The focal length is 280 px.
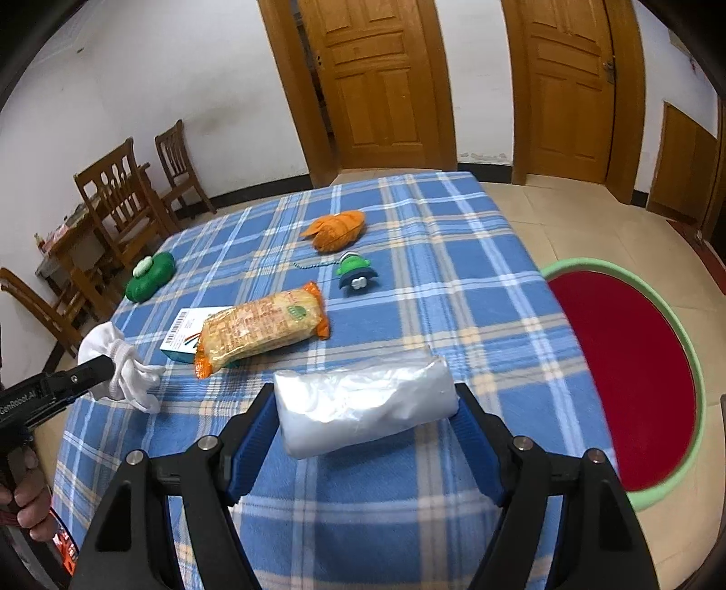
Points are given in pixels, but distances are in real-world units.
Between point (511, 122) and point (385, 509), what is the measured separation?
5.843 feet

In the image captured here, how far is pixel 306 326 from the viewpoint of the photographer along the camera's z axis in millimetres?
187

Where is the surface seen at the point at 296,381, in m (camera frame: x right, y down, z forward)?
(-0.027, 0.026, 0.105)

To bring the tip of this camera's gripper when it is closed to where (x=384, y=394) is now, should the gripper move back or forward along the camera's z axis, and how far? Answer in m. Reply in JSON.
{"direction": "back", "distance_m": 0.033}

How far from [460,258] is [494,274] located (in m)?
0.034

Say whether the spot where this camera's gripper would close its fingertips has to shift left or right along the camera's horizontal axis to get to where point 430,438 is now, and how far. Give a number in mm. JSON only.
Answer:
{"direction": "right", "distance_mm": 35}

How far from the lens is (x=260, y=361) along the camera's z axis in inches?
7.73

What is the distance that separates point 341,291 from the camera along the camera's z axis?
229 millimetres

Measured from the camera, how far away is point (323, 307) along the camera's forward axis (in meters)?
0.215

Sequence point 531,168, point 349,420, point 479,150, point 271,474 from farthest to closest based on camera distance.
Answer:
1. point 531,168
2. point 479,150
3. point 271,474
4. point 349,420

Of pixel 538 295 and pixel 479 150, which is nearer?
pixel 538 295

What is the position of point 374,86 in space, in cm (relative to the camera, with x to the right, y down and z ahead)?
(6.6, -150.2, 137.6)

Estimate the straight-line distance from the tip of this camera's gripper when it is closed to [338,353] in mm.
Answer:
62

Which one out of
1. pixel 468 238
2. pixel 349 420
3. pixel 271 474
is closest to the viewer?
pixel 349 420

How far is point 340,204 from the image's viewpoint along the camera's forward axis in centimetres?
34.1

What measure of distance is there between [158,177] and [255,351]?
2.780 m

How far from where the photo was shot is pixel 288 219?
0.345 metres

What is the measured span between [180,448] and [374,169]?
6.783 ft

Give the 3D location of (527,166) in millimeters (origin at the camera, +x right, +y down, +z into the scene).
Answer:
(1016, -931, 1338)

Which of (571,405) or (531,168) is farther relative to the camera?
(531,168)

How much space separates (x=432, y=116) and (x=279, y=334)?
1833mm

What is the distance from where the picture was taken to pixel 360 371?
0.341ft

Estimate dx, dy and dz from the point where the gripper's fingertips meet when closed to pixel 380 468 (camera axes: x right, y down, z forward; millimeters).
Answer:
(8, 44, 3)

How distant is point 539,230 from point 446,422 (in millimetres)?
1332

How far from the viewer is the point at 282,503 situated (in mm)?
125

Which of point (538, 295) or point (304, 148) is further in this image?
point (304, 148)

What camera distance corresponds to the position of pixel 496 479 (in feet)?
0.206
